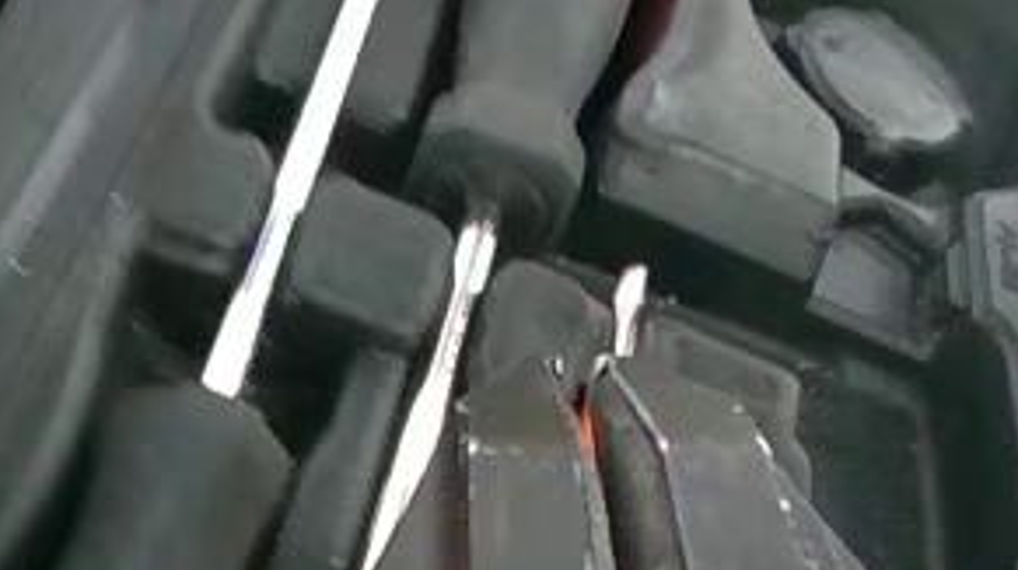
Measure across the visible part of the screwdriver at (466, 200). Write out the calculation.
Physical span ≈ 1.9 cm
Edges: (411, 184), (558, 227)
Span in the image = √((558 - 411)² + (227 - 184)²) = 153 px
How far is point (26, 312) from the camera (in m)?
0.131
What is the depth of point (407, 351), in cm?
15.3
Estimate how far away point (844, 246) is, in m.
0.201
